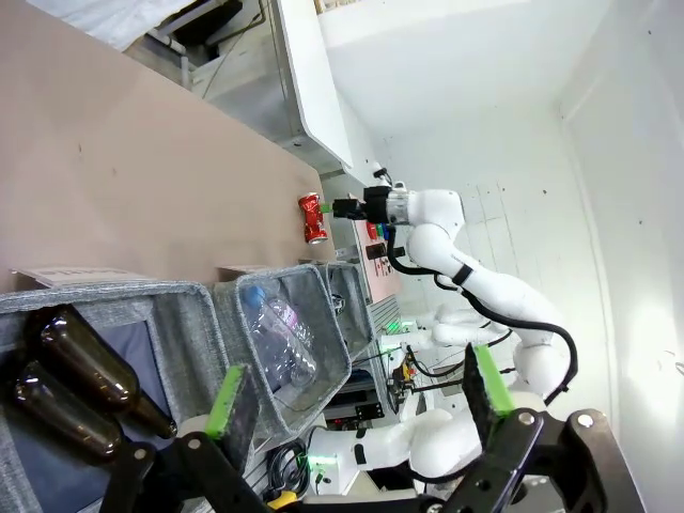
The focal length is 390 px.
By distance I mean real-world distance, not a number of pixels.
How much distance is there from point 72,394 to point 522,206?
3794 millimetres

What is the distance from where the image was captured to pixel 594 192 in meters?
3.045

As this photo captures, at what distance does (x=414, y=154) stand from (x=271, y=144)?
9.995 feet

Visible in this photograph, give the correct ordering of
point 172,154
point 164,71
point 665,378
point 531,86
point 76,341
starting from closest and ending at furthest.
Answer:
point 76,341
point 172,154
point 164,71
point 665,378
point 531,86

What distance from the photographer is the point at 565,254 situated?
3.314m

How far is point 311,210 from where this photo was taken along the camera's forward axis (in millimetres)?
974

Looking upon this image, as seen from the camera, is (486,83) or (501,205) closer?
(486,83)

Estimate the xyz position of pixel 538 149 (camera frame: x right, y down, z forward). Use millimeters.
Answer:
(1922, -1109, 3357)

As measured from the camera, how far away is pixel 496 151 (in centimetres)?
347.6

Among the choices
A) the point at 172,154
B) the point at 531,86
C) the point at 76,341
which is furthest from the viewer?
the point at 531,86

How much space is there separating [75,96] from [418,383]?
291.2 centimetres

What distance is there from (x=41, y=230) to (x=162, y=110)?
0.298 metres

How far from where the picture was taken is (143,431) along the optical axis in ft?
1.086

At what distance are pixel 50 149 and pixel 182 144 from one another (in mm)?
251

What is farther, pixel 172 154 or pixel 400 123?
pixel 400 123

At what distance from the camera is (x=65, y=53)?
328 mm

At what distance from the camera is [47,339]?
0.232 meters

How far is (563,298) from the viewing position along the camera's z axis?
10.931 feet

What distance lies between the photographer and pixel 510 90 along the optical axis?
114.11 inches

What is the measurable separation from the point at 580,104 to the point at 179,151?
3505mm

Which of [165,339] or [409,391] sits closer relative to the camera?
[165,339]

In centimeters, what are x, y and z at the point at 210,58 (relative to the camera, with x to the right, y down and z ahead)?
(-91.9, -142.2, 233.9)

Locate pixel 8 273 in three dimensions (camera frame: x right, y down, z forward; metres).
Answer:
(-0.290, 0.009, 0.246)
